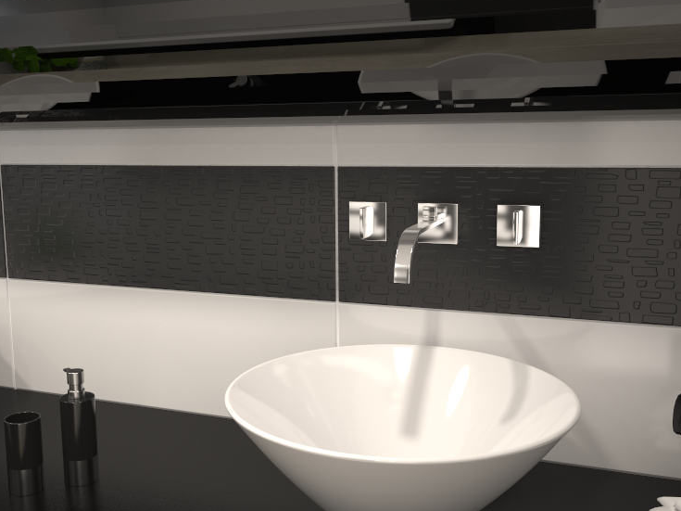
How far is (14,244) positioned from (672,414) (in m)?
1.48

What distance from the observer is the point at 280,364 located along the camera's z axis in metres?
1.51

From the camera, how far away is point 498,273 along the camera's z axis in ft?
5.15

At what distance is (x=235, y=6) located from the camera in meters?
1.39

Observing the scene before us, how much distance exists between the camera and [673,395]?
150 centimetres

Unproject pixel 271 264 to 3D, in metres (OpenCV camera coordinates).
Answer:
(-0.15, 0.02, 1.72)

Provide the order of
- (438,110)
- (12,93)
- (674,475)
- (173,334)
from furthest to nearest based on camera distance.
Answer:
1. (173,334)
2. (12,93)
3. (674,475)
4. (438,110)

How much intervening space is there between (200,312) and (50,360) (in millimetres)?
447

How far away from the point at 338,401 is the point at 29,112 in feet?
2.87

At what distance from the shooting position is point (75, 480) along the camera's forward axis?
1.46 m

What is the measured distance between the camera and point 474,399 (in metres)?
1.50

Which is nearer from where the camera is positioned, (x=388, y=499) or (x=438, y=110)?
(x=388, y=499)

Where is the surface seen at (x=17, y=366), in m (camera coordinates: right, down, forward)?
(-0.80, 0.28, 2.00)

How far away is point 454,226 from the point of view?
5.16 ft

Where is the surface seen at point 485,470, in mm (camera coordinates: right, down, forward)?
(192, 284, 1102)

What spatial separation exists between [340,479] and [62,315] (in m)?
1.06

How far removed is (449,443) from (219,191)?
70 centimetres

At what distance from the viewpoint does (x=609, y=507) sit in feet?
4.61

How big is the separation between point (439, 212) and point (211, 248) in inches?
20.0

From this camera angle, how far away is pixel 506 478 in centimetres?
115

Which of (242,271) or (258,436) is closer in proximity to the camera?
(258,436)

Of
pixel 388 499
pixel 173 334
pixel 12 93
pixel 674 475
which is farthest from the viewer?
pixel 173 334
